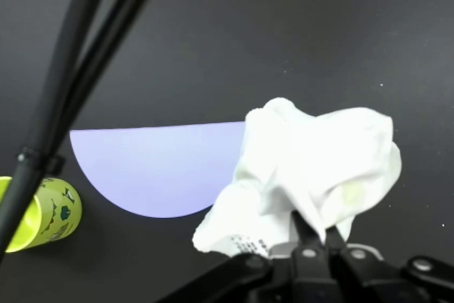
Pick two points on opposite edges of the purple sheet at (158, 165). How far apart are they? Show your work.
Actual size ≈ 11.9 cm
Edge pixels: (157, 127), (161, 217)
Size in pixels = sqrt((161 - 157)^2 + (217 - 127)^2) = 90 px
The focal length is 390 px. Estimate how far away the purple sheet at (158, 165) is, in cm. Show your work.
Depth = focal length * actual size / size in pixels = 390 * 11.9 / 90 = 51.6 cm
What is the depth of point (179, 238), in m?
0.517
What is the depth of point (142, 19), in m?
0.512
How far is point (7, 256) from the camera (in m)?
0.540
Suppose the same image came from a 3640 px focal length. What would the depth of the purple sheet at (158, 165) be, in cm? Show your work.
Depth = focal length * actual size / size in pixels = 3640 * 11.9 / 90 = 481.3 cm
